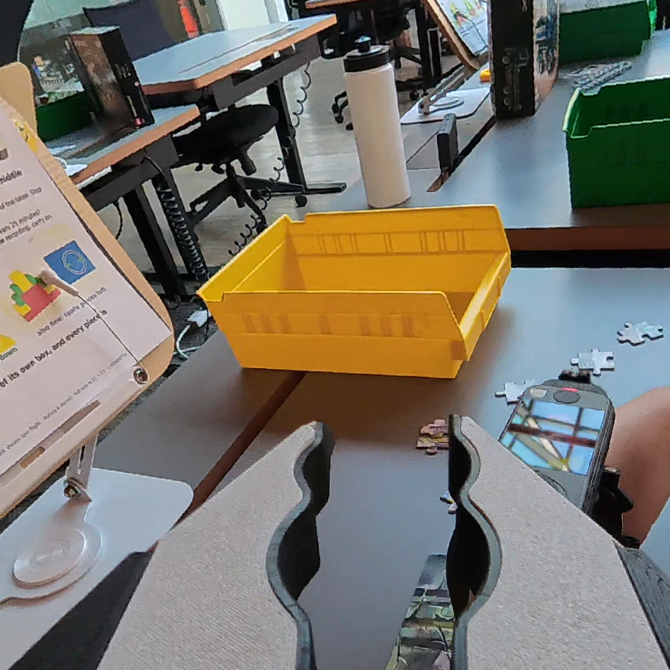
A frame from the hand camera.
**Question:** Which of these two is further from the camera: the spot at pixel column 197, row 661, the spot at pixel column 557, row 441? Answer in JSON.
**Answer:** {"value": "spot at pixel column 557, row 441"}

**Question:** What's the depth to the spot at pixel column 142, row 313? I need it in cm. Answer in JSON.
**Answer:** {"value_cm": 52.7}

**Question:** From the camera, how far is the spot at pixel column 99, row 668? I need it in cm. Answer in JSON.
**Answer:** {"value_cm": 7.1}

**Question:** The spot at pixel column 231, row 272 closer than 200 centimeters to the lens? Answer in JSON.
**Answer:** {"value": true}

